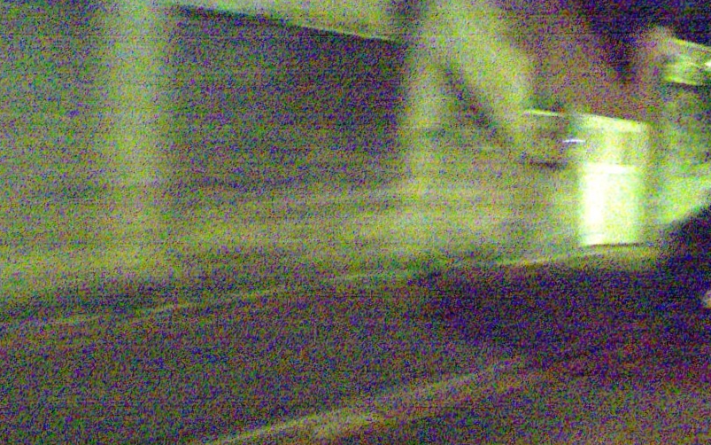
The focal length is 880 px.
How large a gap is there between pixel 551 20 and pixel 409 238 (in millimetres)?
6434

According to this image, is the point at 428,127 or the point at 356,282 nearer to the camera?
the point at 356,282

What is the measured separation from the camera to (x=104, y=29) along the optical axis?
6.42m

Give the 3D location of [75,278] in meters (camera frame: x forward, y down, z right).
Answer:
(6.33, 0.41, -2.06)

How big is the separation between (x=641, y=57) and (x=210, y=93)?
8.20 metres

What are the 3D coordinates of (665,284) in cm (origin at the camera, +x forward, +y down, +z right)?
(727, 45, 238)

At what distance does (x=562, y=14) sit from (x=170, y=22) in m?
8.75

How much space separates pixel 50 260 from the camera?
20.3 feet

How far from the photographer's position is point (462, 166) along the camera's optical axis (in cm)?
982

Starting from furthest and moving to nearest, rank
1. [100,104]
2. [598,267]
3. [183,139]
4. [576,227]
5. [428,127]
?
[576,227] → [598,267] → [428,127] → [183,139] → [100,104]

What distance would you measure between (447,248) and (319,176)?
2.09 meters

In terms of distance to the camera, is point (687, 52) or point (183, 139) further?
point (687, 52)

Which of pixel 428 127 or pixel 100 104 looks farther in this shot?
pixel 428 127

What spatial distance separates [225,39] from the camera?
7.28 metres

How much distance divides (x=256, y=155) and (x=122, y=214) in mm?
1427

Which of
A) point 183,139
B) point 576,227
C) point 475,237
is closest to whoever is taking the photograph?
point 183,139

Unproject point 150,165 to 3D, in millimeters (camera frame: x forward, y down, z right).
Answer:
(6793, -431, -1618)

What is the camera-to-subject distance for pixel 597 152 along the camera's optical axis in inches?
487

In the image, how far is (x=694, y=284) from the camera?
681 centimetres

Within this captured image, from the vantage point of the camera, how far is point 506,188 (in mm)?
10458

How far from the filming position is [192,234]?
7.12 metres

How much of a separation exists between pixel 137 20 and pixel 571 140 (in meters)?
6.63

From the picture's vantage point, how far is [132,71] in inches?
262
